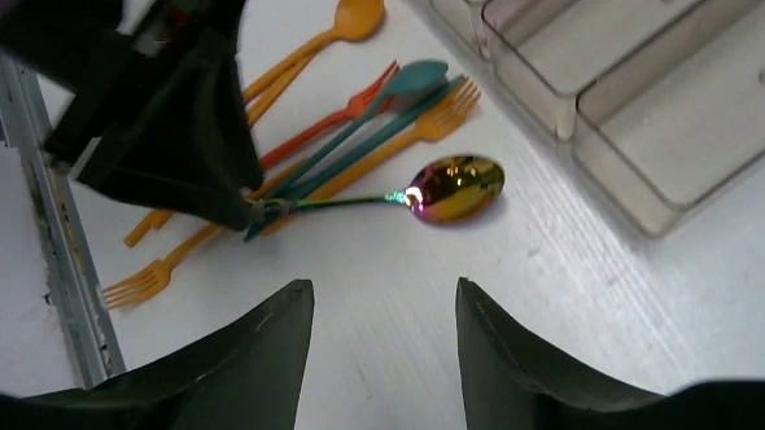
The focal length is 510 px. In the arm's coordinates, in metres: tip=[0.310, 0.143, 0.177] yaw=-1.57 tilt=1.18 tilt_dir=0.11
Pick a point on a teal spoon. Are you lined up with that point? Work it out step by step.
Teal spoon: at (418, 77)
Where the gripper would land, going straight down: (464, 340)
Offset right in the image ≈ -0.021 m
Offset up in the image ≈ 0.162 m
Image right, in the arm's axes = (cos(yaw), sin(yaw)) = (cos(-1.57), sin(-1.57)) = (0.001, -1.000)
Image up, in the arm's axes = (-sin(yaw), cos(yaw)) = (1.000, 0.001)
Move = offset right * image right + offset up * image up = -0.021 * (0.001, -1.000) + 0.162 * (1.000, 0.001) = (0.162, 0.021) m
Target = tip + move = (0.310, 0.143) + (0.162, 0.021) = (0.472, 0.164) m
Length of the move = sqrt(0.162^2 + 0.021^2) = 0.163 m
Lined up (within 0.02 m)? 0.163 >= 0.02, so no
